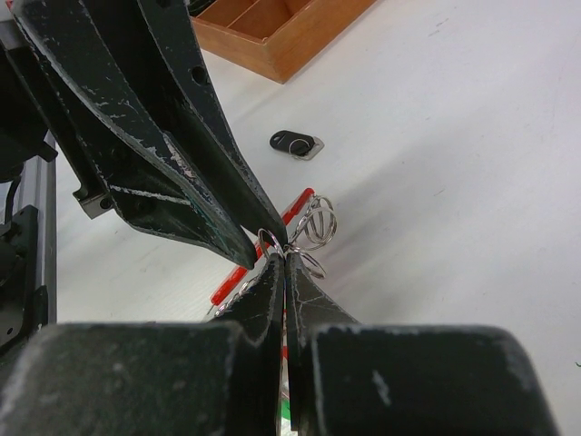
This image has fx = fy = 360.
What's the depth to the surface at (528,268)?
a) 34.0 cm
b) 19.2 cm
c) 10.9 cm
d) 60.1 cm
b) 19.2 cm

What's the depth to the surface at (137,301)?
a) 29.7 cm
b) 59.9 cm
c) 121.1 cm
d) 244.5 cm
a) 29.7 cm

What's the depth to the surface at (546,182)?
a) 21.4 cm
b) 10.5 cm
a) 21.4 cm

What's the depth to the surface at (565,232)?
a) 19.4 cm
b) 9.3 cm
c) 4.5 cm
d) 2.1 cm
a) 19.4 cm

